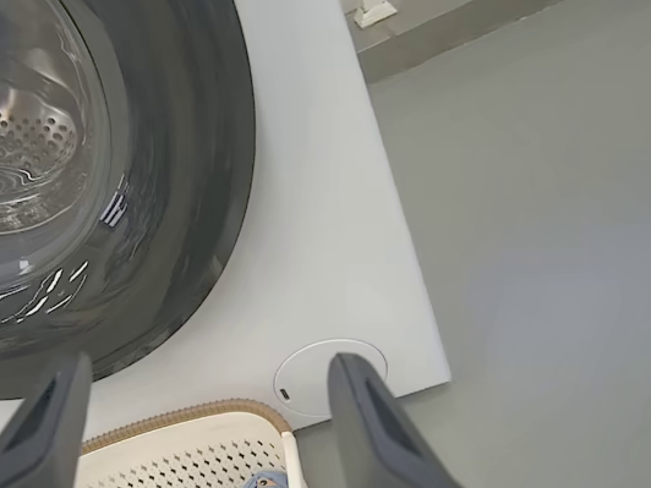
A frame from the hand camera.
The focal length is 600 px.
Is a door visible? Reply YES or NO.
YES
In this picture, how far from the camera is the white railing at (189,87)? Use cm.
can't see any white railing
Am I right that the spot at pixel (176,10) is closer to the camera than the spot at pixel (403,245), or not? Reply YES or NO.
YES
